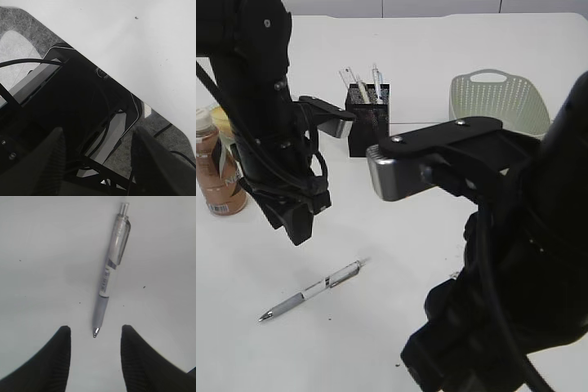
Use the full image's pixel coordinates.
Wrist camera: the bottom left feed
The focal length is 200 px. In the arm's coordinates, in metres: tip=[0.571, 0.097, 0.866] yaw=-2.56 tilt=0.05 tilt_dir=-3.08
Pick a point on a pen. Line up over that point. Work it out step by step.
Pen: pixel (110, 275)
Where the gripper would land: (91, 280)
Offset right in the picture ≈ 0.019 m
Offset up in the picture ≈ 0.009 m
Picture right, in the arm's axes = (cos(yaw), sin(yaw)) = (cos(-2.56), sin(-2.56)) = (-0.836, -0.549)
Picture up, in the arm's axes = (-sin(yaw), cos(yaw)) = (0.549, -0.836)
Move = offset right × picture right + offset up × picture up = 0.019 × (-0.836, -0.549) + 0.009 × (0.549, -0.836) = (-0.011, -0.018) m
Goal = tip + move = (0.571, 0.097) + (-0.011, -0.018) = (0.560, 0.079) m
Distance to move = √((-0.011)² + (-0.018)²) = 0.021 m
Already lined up (within 0.02 m)? 0.021 ≥ 0.02, so no
